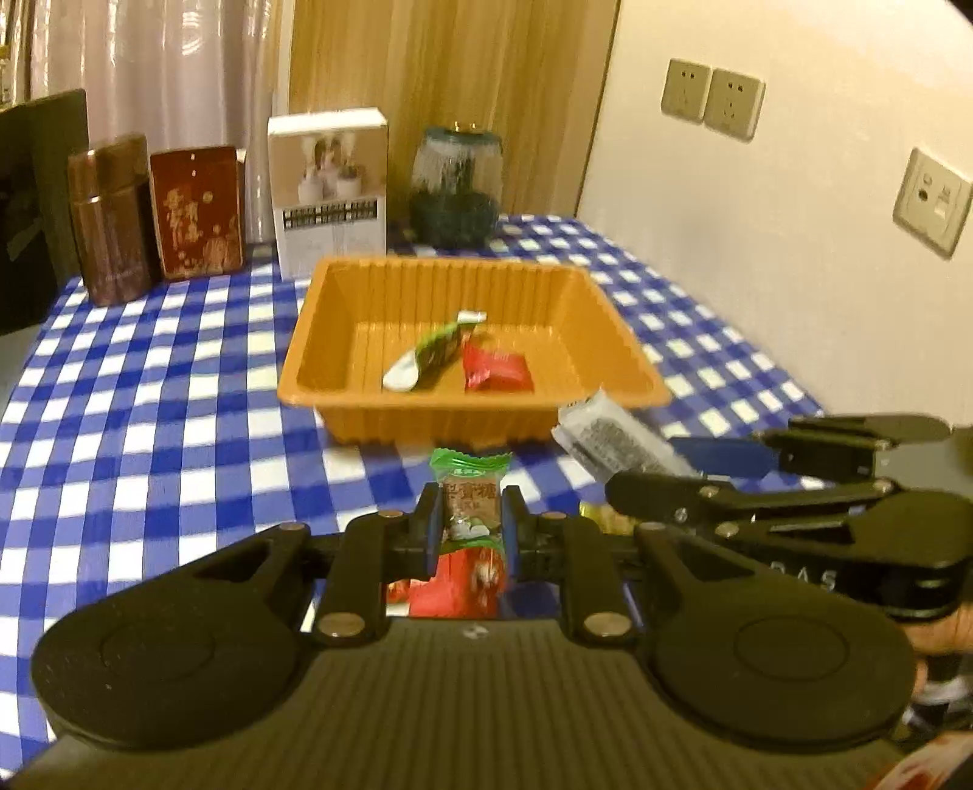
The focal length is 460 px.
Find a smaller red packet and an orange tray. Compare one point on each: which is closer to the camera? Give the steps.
Smaller red packet: at (488, 369), depth ≈ 36.5 cm
Orange tray: at (366, 311), depth ≈ 44.0 cm
Comparison: 36.5 < 44.0
Closer: smaller red packet
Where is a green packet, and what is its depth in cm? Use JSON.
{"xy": [467, 481], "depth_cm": 15.4}
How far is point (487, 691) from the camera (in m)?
0.048
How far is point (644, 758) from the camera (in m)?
0.034
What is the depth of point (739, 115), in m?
0.441
